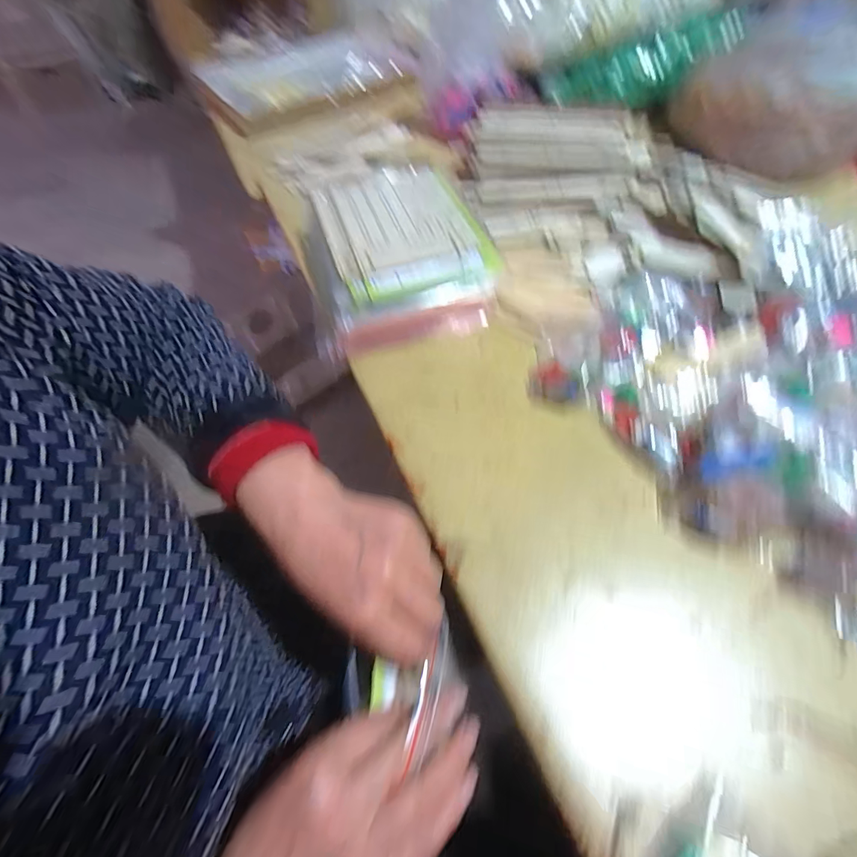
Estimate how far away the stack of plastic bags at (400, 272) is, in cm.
48.1
